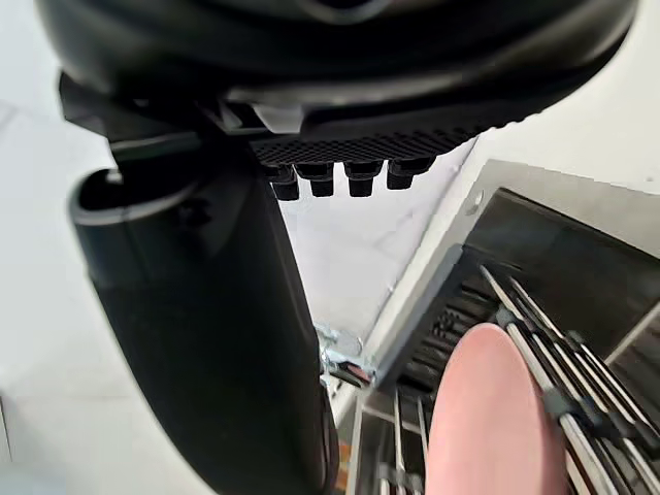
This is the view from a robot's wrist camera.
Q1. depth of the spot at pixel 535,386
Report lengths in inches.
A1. Relative to the camera, the spot at pixel 535,386 sits at a depth of 6.5 in.

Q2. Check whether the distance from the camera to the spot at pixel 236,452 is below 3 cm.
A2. Nope

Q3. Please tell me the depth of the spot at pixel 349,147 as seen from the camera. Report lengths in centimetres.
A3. Along the camera's viewing axis, the spot at pixel 349,147 is 7.3 cm out.

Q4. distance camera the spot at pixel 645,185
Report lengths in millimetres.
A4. Relative to the camera, the spot at pixel 645,185 sits at a depth of 154 mm.

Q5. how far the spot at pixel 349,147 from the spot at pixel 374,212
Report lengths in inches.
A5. Straight-line distance, the spot at pixel 349,147 to the spot at pixel 374,212: 17.2 in.

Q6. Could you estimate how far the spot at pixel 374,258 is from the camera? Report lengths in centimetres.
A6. Seen from the camera, the spot at pixel 374,258 lies at a depth of 52.6 cm.

